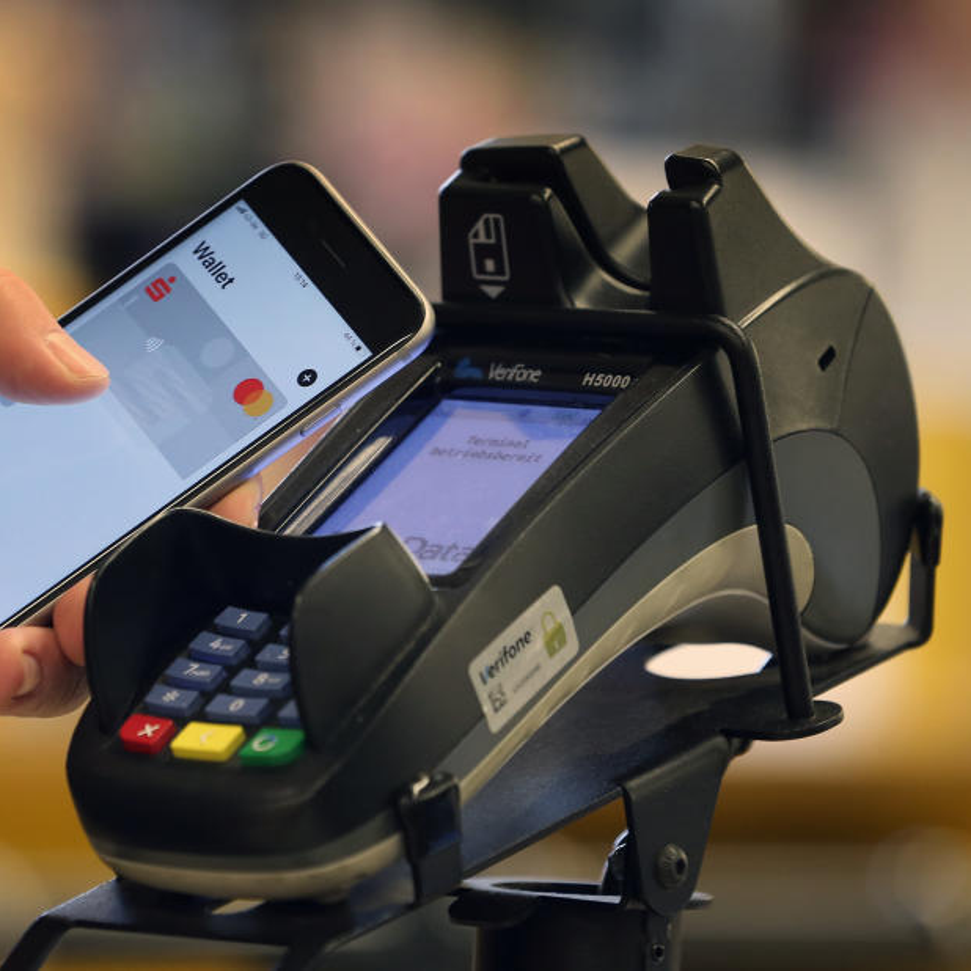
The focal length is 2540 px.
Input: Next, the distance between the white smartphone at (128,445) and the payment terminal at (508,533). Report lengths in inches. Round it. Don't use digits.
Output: six inches
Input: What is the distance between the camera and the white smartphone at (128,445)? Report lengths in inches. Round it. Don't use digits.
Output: twenty-three inches
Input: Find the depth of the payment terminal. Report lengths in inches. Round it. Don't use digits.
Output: nineteen inches
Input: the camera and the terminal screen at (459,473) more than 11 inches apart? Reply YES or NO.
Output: YES
